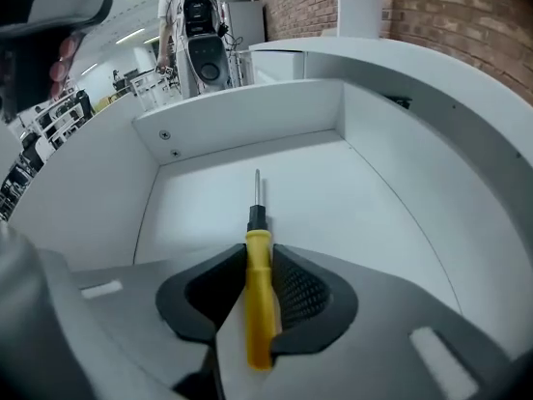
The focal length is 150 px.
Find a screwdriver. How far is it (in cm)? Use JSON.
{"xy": [259, 273], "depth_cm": 10.0}
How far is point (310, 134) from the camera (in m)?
0.22
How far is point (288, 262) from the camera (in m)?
0.08
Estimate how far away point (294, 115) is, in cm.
19.5
